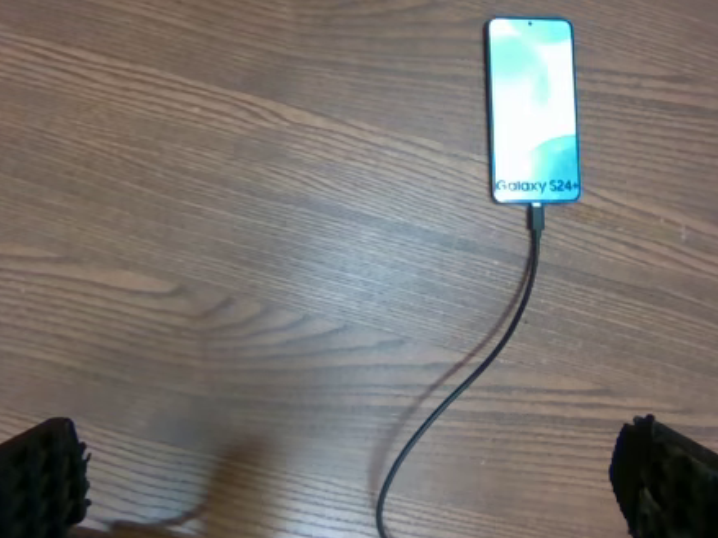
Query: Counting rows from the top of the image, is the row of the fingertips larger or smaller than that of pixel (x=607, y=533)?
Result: smaller
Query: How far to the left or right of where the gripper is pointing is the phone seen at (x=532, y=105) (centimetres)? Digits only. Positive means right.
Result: 15.9
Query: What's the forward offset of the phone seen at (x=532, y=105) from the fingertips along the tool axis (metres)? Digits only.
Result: 0.381
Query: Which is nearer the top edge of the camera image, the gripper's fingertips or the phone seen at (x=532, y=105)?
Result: the phone seen at (x=532, y=105)
